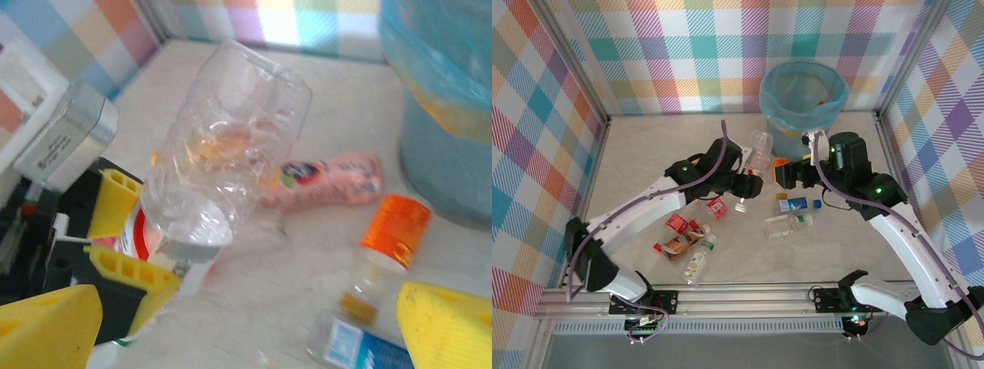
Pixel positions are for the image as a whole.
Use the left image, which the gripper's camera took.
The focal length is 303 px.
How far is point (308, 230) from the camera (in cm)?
43.4
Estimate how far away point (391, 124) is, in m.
0.484
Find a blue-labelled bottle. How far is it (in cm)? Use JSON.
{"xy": [357, 346], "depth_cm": 30.0}
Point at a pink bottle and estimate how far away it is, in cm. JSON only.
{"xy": [331, 181], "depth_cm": 40.4}
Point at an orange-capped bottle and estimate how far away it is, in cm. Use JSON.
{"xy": [393, 234], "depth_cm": 34.0}
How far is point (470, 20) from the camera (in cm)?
18.1
